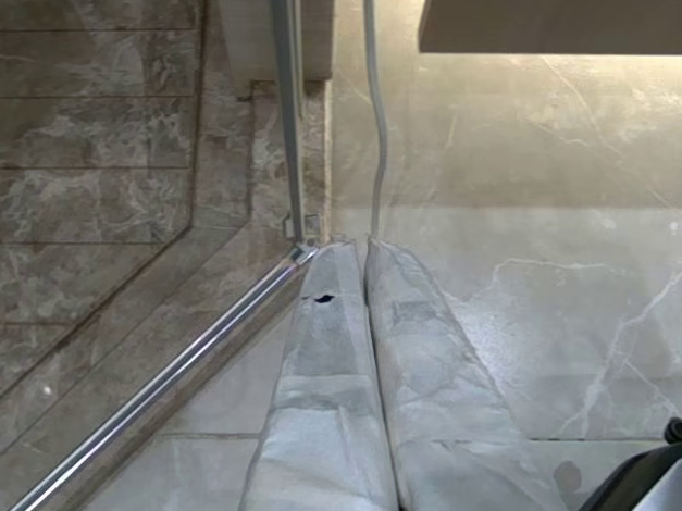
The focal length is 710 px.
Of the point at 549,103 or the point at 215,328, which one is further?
the point at 549,103

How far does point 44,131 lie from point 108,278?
0.545ft

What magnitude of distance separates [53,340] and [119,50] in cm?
29.9

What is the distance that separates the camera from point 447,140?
0.713 meters

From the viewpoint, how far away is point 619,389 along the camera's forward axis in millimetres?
654

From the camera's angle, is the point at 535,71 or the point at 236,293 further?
the point at 535,71

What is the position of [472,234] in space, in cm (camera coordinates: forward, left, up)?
(68.8, -12.3, 2.0)

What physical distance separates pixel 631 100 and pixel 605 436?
0.335 metres

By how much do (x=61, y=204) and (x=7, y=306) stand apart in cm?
10.7

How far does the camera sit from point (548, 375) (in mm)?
654

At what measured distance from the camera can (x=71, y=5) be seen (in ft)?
2.365

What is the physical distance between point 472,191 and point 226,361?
287 millimetres

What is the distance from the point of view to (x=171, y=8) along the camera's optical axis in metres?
0.724

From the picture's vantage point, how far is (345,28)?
74.4 cm

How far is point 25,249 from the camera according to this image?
64.0cm

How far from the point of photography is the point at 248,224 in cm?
65.4

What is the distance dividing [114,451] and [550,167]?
487mm

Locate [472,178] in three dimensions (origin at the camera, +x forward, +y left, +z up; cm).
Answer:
(70.3, -12.5, 7.4)

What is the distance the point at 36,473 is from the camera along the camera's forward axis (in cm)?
57.2

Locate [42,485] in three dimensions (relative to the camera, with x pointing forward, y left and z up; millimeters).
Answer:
(567, 251, -193)

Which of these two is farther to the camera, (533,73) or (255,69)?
(533,73)
